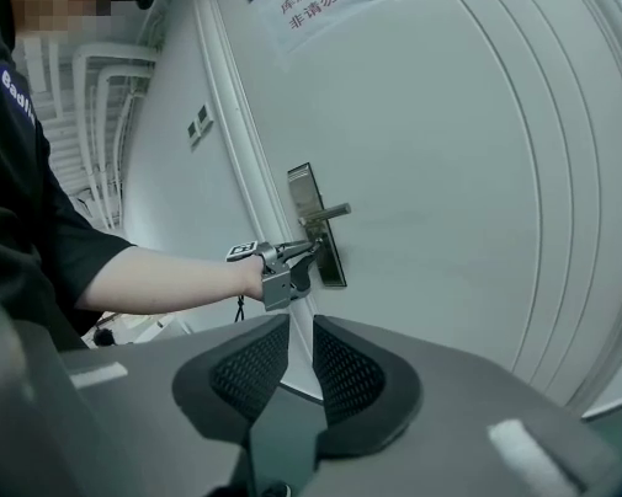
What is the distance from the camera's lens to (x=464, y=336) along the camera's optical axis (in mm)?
369

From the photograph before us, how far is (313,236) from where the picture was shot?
1.607 ft

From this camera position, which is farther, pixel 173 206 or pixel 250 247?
pixel 173 206

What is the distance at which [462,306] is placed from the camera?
354 millimetres

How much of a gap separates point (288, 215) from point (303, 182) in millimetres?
112

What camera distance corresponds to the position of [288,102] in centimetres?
37.9

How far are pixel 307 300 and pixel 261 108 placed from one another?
59.9 centimetres

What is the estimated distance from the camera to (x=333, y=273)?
0.507m

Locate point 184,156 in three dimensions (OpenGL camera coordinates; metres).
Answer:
(-0.608, 0.427, -0.716)

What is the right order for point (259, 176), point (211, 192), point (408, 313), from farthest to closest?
point (211, 192), point (259, 176), point (408, 313)

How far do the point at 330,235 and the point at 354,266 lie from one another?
0.099m

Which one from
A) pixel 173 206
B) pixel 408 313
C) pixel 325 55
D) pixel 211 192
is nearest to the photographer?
pixel 325 55

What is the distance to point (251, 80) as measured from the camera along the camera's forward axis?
1.302ft

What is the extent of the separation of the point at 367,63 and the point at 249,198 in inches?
18.49

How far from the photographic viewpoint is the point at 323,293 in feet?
1.844

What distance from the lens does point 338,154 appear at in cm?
37.9

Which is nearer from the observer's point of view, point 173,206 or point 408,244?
point 408,244

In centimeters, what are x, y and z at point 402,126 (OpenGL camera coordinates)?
(17.6, 22.7, -28.9)

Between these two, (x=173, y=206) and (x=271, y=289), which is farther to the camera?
(x=173, y=206)

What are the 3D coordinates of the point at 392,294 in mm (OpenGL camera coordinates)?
(200, -116, -442)

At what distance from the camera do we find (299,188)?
0.456 metres

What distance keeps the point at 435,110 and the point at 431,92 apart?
3.3cm

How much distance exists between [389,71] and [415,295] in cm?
48.2
